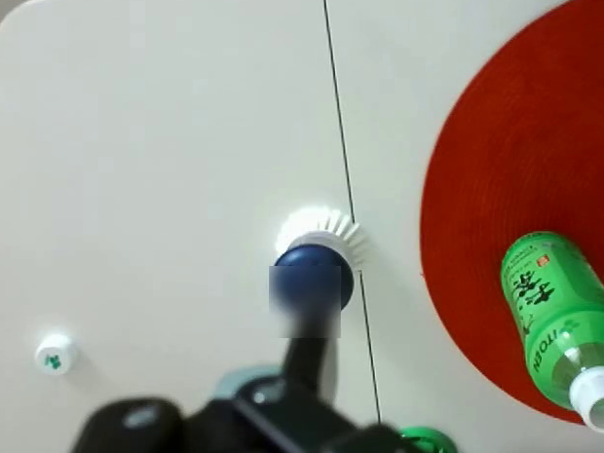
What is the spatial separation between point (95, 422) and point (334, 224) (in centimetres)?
44.9

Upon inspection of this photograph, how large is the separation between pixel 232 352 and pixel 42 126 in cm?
22.9

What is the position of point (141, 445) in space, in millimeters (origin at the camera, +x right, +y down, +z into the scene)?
(-22, 31, 103)

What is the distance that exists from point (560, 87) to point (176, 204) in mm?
303

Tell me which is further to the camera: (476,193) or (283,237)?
(283,237)

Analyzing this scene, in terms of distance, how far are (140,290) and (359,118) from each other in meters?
0.229

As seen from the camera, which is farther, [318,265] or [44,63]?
[44,63]

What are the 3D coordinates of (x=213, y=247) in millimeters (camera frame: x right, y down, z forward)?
(-68, 17, 580)

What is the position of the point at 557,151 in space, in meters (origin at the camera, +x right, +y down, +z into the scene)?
(0.189, -0.056, 0.513)

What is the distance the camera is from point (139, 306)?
60.6cm

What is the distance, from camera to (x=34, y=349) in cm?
63.4

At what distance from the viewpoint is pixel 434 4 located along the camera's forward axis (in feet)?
1.637

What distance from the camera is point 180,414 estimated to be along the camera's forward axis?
0.117m

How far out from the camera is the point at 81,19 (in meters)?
0.544

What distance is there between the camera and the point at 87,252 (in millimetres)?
599

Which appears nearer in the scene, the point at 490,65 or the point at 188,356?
the point at 490,65

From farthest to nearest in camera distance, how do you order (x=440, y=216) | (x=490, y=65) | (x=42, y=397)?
(x=42, y=397) → (x=440, y=216) → (x=490, y=65)

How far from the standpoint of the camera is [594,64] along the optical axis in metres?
0.491

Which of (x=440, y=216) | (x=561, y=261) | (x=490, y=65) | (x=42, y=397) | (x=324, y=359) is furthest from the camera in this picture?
(x=42, y=397)

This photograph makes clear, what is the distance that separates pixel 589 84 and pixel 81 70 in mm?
371

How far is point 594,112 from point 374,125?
0.162 metres

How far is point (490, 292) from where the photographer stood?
55.3cm

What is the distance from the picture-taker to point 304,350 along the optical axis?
132mm
